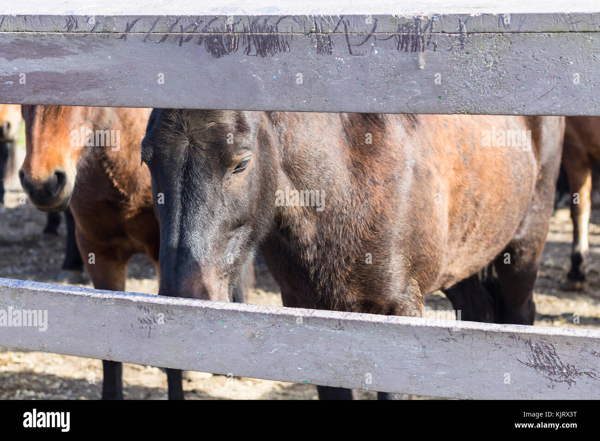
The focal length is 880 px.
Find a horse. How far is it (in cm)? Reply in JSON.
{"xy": [354, 205], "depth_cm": 272.6}
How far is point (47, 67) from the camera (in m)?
2.09
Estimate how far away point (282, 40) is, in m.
2.00
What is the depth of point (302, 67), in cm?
200.0
